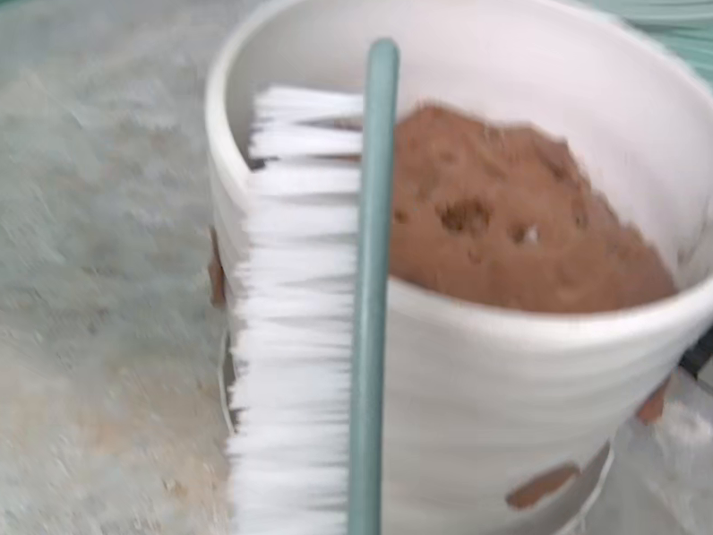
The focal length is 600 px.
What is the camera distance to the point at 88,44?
0.450m

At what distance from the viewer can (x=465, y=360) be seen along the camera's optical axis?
0.172 m

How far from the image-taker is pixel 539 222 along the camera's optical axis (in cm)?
23.8

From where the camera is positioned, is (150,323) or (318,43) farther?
(150,323)

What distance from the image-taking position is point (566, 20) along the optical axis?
0.288m

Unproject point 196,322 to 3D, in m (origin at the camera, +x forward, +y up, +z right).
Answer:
(0.328, -0.029, -0.088)

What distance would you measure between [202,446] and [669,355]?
8.16 inches

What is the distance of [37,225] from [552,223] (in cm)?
28.6

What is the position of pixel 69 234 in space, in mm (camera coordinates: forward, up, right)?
(351, 17, -167)

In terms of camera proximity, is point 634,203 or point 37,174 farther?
point 37,174

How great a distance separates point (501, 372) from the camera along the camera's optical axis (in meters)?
0.174

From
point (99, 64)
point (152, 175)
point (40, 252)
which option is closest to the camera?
point (40, 252)

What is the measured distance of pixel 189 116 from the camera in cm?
41.9

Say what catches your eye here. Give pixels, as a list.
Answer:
- grey-green scrubbing brush [296, 354]

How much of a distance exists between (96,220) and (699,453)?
0.359m

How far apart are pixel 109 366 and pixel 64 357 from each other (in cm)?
2.4

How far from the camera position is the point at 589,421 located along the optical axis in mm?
201

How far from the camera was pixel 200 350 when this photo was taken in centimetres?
31.8
